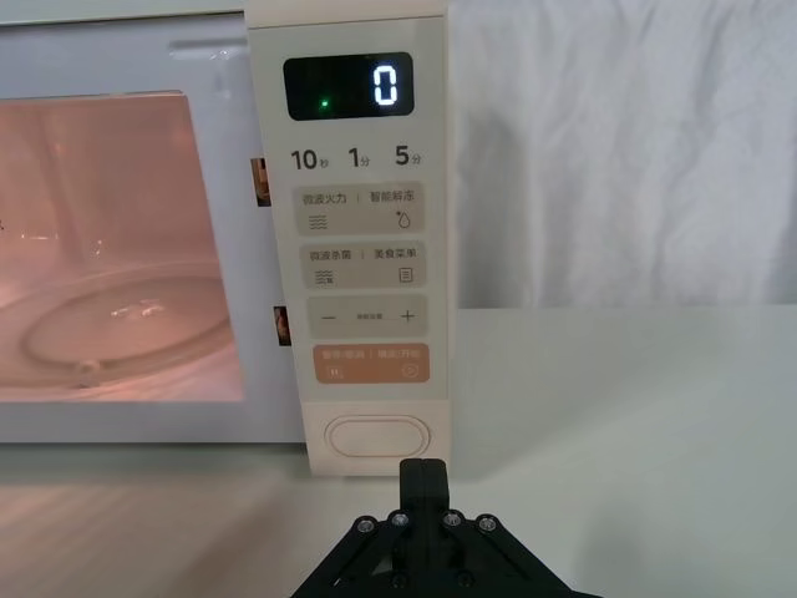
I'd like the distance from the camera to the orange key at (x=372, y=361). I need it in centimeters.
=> approx. 25.1 centimeters
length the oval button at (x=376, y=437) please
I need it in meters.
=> approx. 0.057 meters
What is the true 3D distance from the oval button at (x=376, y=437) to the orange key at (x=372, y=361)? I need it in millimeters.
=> approx. 49 millimeters
